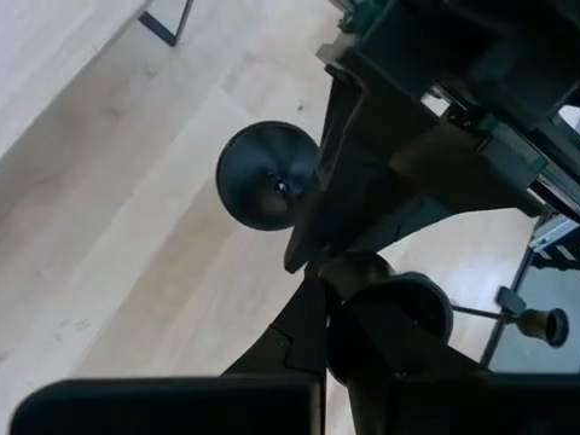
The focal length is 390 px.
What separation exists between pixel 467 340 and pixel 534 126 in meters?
0.472

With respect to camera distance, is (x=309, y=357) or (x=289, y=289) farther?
(x=289, y=289)

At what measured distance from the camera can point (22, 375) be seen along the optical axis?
297 mm

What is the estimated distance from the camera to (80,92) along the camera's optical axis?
323mm

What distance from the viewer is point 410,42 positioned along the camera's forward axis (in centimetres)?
9.4

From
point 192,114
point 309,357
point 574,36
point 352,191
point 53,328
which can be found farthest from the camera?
point 192,114

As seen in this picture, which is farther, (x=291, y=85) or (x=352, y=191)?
(x=291, y=85)

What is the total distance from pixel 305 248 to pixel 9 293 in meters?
0.277

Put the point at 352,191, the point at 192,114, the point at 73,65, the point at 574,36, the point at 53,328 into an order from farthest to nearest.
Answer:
the point at 192,114
the point at 53,328
the point at 73,65
the point at 352,191
the point at 574,36

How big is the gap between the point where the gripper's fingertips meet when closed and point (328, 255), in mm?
21

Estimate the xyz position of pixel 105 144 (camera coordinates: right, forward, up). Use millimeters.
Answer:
(-156, 329, 62)

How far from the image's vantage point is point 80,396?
3.5 cm

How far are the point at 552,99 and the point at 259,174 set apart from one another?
0.384 feet

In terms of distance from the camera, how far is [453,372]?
0.188ft

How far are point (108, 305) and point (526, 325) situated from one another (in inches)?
13.86

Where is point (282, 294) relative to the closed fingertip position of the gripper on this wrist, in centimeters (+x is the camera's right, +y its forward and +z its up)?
(-1.8, 28.4, -5.7)

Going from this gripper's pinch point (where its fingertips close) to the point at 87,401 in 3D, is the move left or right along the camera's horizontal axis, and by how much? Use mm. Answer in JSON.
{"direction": "left", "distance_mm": 28}

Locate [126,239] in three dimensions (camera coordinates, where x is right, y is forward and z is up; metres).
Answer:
(-0.140, 0.333, -0.019)

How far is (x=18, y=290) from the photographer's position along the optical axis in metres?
0.298

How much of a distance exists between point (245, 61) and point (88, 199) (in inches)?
7.77

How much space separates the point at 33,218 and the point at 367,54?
1.006ft

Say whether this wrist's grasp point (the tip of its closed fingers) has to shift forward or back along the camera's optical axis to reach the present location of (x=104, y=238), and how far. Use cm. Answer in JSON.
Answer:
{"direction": "forward", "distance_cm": 21.6}

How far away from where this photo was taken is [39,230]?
1.003 feet

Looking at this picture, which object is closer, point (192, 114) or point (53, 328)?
point (53, 328)

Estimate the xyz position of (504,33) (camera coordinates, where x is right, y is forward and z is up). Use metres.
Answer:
(0.051, 0.092, 0.043)

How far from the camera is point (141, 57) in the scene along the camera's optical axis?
34.5 cm

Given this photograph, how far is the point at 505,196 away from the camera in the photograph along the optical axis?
11.1cm
